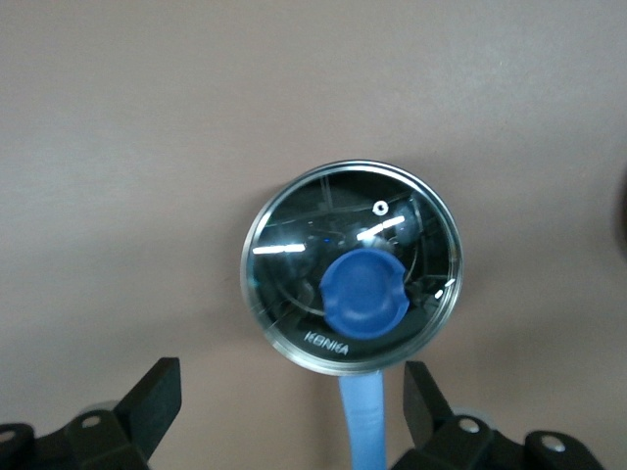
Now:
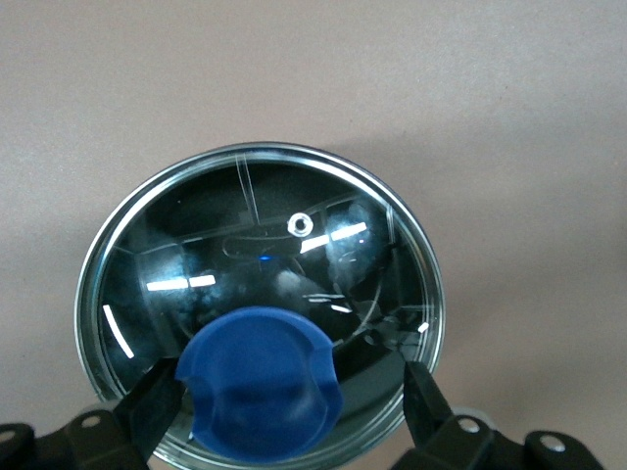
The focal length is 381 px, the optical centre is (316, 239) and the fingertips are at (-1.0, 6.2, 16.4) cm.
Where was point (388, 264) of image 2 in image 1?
[419, 245]
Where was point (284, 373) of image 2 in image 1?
[376, 285]
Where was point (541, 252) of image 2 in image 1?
[530, 238]
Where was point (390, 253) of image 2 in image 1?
[420, 238]
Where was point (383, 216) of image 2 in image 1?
[427, 205]
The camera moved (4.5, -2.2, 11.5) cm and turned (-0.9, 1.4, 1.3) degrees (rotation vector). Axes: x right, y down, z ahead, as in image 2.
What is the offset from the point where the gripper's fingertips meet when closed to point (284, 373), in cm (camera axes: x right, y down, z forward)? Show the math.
Same point in image 1: (376, 285)
Lens distortion: small
Corrected for the turn = (376, 285) rotated by (0.9, -1.4, -1.3) degrees = (367, 278)
Parallax in y = 278 - 373 = -95 px
Pixels from centre = 278 - 239 = 39 px
Depth = (focal length · move down - pixels from centre · move ahead) / parallax = (381 · (-2.2) - 39 · 11.5) / (-95) = (-838.2 - 448.5) / (-95) = -1286.7 / (-95) = 13.5 cm
Right of the camera = (x - centre x) · depth / focal length = (284 - 316) · 13.5 / 381 = -1.1 cm
Down from the camera = (y - centre y) · depth / focal length = (373 - 239) · 13.5 / 381 = 4.7 cm
Offset = (right, down, depth) - fingertips = (-1.1, 4.7, 13.5) - (-1.0, 6.2, 16.4) = (-0.1, -1.5, -2.9) cm
Between the fingers? maybe
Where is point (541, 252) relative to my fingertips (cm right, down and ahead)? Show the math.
Same point in image 1: (530, 238)
Lens distortion: small
Corrected for the turn = (530, 238) rotated by (0.9, -1.4, -1.3) degrees = (518, 227)
Parallax in y = 227 - 252 = -25 px
Pixels from centre = 227 - 239 = -12 px
Depth = (focal length · move down - pixels from centre · move ahead) / parallax = (381 · (-2.2) - (-12) · 11.5) / (-25) = (-838.2 - (-138)) / (-25) = -700.2 / (-25) = 28.0 cm
Right of the camera ≈ 16.7 cm
Down from the camera ≈ 1.0 cm
Offset = (right, down, depth) - fingertips = (16.7, 1.0, 28.0) - (-1.0, 6.2, 16.4) = (17.7, -5.2, 11.6) cm
Between the fingers? no
